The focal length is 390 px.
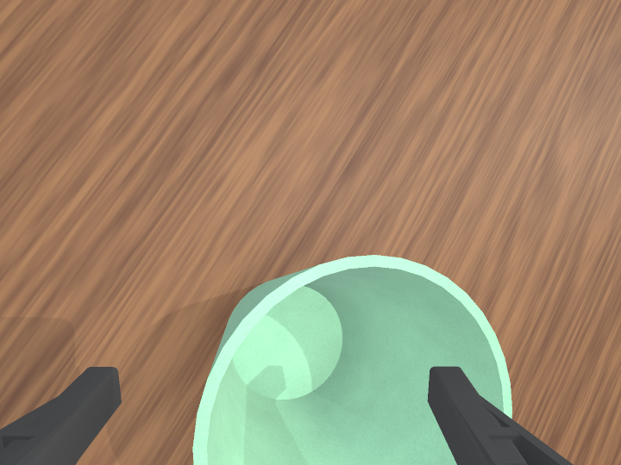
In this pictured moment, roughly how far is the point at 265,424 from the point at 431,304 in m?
0.088

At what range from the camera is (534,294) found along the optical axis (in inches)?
9.18

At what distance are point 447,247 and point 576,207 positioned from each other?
0.099 meters

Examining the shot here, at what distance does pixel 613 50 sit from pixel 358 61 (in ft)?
0.619

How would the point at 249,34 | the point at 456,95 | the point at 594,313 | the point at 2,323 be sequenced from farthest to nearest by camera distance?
the point at 594,313 > the point at 456,95 > the point at 249,34 > the point at 2,323

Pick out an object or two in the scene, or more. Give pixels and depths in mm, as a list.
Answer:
- cup [344, 368]: 185 mm

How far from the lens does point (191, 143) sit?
18.0cm

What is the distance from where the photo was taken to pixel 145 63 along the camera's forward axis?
0.576 feet

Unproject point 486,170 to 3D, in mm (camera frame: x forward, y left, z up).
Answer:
(227, -104, 37)

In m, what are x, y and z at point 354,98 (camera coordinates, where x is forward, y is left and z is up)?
(0.204, -0.024, 0.071)

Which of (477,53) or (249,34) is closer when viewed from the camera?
(249,34)

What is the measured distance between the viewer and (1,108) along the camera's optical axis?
0.159 m

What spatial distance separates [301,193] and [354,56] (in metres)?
0.080

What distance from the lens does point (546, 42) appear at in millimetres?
243

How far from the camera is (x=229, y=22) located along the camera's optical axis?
7.37 inches

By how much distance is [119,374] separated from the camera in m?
0.168

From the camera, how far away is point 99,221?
0.168 meters

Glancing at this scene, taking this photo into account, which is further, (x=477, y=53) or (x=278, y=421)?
(x=477, y=53)
